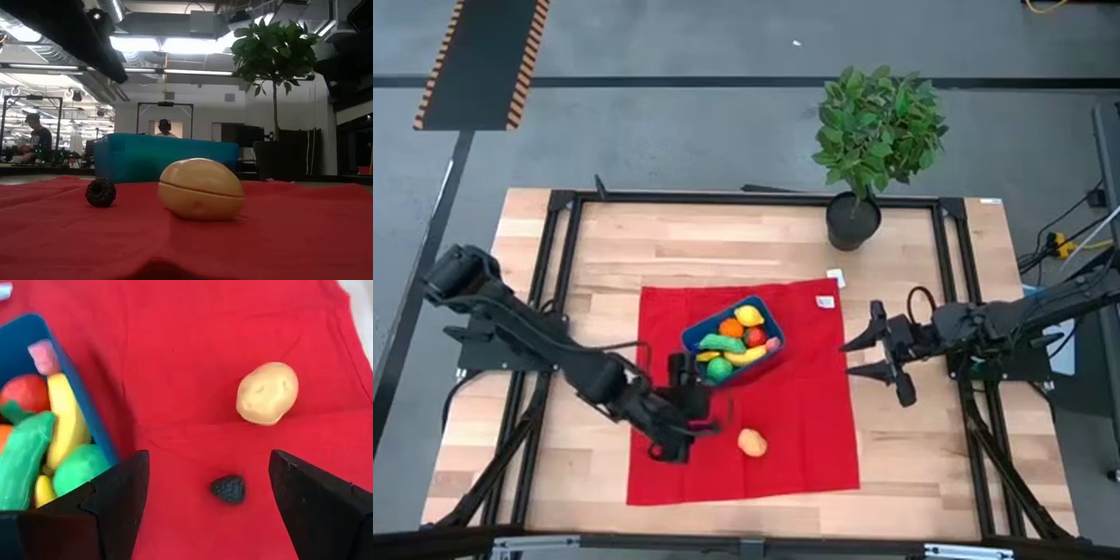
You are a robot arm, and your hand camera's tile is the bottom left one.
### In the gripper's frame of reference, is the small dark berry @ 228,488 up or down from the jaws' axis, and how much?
61 mm down.

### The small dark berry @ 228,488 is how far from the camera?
196 mm.

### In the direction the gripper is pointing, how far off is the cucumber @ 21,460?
71 mm.

